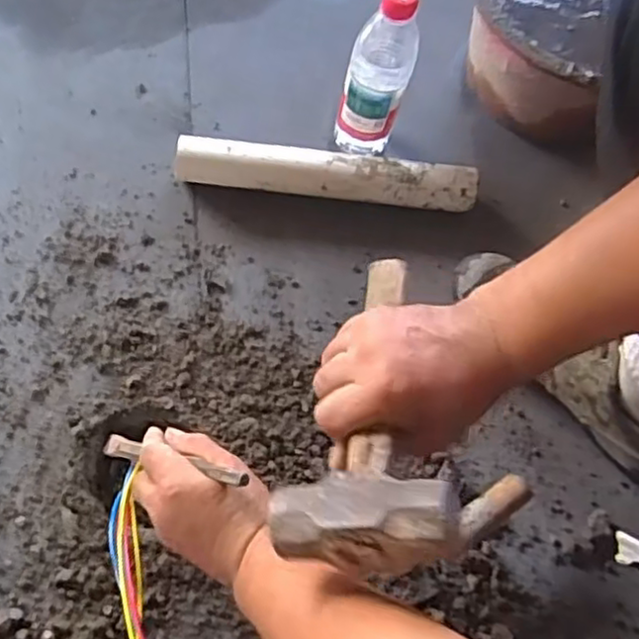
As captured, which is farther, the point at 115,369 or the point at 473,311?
the point at 115,369

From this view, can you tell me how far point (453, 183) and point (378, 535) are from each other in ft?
1.54

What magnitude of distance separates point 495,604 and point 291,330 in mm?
298

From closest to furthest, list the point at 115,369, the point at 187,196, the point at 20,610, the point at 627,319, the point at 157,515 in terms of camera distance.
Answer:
the point at 627,319, the point at 157,515, the point at 20,610, the point at 115,369, the point at 187,196

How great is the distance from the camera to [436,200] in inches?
29.96

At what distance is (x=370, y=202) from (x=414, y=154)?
0.11 m

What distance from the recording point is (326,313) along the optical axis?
0.73 meters

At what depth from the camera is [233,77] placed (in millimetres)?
823

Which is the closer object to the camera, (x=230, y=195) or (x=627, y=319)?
(x=627, y=319)

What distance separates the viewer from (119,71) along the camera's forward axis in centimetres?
80.7

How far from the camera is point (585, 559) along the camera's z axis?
2.249 feet

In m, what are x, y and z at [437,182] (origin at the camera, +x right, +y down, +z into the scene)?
(0.122, -0.152, 0.753)

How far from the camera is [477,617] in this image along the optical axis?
651 mm

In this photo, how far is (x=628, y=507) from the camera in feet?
2.32

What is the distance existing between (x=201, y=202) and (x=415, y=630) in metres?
0.52

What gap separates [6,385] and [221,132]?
37.8 cm

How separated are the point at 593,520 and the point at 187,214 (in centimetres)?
49.1

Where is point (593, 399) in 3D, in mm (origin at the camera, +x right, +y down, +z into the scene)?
(238, 65, 676)

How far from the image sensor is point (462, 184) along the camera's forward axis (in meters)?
0.76

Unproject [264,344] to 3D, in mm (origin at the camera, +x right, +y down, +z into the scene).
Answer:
(-61, 22, 709)

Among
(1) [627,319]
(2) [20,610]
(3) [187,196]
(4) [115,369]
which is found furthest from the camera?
(3) [187,196]

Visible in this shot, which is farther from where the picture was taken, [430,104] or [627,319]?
[430,104]

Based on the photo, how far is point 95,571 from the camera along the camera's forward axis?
24.15 inches
